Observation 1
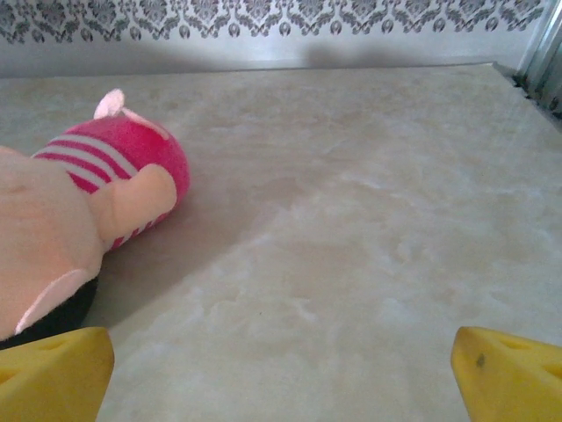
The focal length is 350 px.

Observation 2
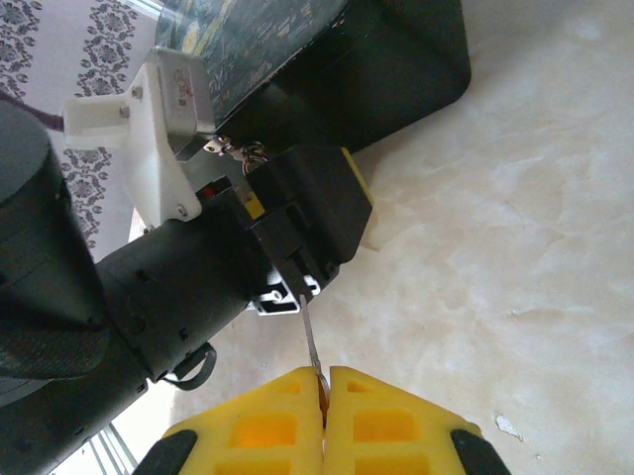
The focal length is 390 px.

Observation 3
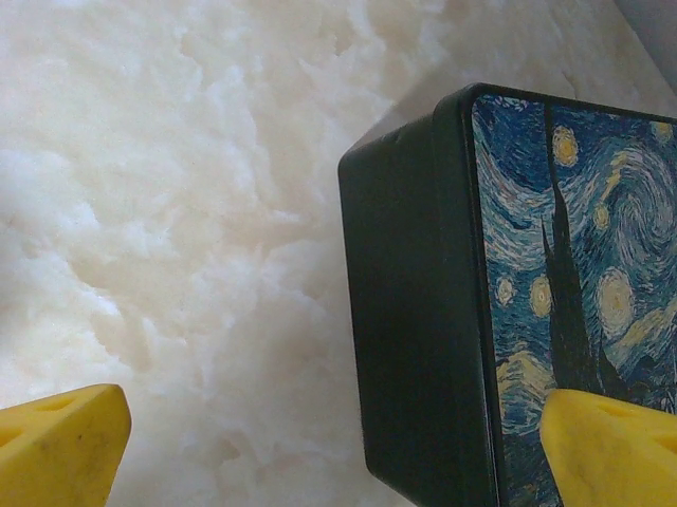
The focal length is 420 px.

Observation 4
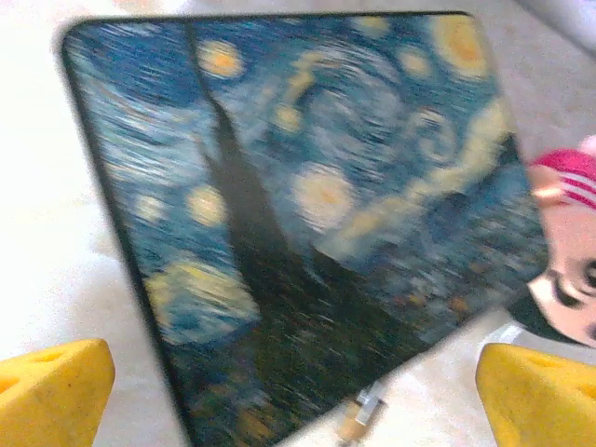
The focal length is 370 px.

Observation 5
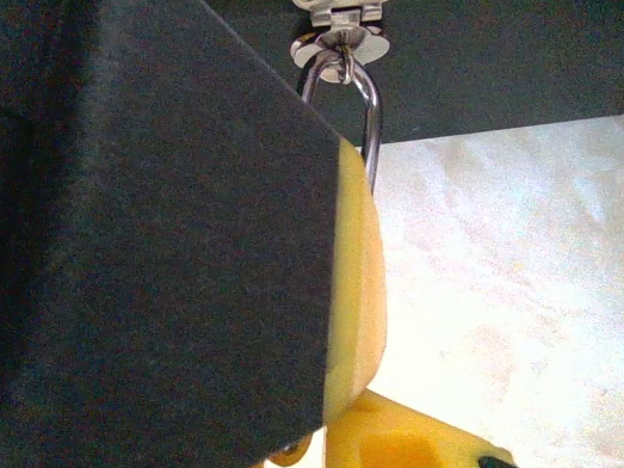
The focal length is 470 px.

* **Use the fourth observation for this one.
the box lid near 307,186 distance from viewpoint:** 16.4 cm.
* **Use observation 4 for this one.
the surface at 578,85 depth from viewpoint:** 44.9 cm.
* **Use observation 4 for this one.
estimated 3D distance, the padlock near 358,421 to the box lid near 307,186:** 18.4 cm.
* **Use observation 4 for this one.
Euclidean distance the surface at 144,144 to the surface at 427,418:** 28.1 cm.
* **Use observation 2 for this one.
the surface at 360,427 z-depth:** 7.0 cm.
